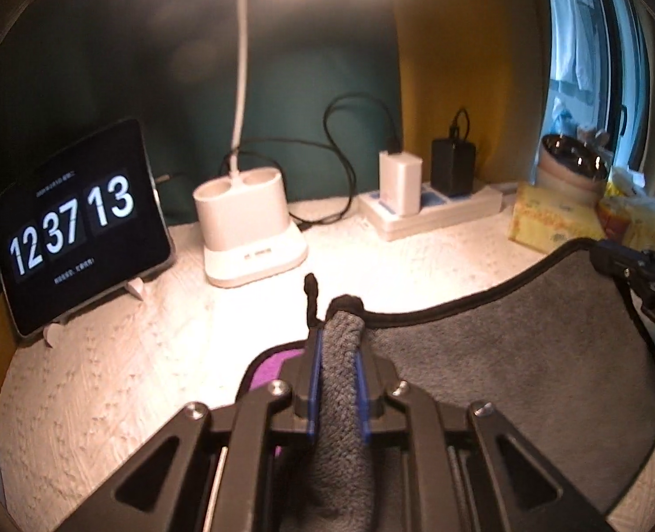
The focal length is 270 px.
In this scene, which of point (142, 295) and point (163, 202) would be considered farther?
point (163, 202)

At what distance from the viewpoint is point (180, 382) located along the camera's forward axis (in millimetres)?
155

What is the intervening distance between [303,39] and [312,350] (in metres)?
0.281

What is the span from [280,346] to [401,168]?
0.615 feet

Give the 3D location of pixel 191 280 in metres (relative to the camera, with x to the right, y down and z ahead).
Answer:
(-0.134, 0.014, 0.243)

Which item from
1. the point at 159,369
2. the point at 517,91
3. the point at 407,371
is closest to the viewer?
the point at 407,371

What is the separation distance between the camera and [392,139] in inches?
9.60

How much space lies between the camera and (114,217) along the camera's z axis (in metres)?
0.214

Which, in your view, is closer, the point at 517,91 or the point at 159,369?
the point at 159,369

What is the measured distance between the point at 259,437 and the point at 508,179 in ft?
1.491

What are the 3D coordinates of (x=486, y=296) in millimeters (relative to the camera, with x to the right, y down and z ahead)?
(112, 21, 167)

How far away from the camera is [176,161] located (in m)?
0.270

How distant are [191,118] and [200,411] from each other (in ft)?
0.975

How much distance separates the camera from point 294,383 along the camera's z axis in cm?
8.3

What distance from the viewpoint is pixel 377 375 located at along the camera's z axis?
0.281ft

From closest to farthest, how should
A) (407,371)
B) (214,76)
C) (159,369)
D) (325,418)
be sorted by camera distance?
1. (325,418)
2. (407,371)
3. (159,369)
4. (214,76)

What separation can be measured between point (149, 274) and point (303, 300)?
0.599 ft

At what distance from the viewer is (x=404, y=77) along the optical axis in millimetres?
260

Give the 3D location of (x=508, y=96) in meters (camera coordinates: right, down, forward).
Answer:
(0.239, -0.227, 0.246)

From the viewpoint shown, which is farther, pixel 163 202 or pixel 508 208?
pixel 508 208

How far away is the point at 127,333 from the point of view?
18.8 cm

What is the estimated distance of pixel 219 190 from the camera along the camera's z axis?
0.824 feet

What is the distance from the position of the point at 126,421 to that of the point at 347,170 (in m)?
0.328
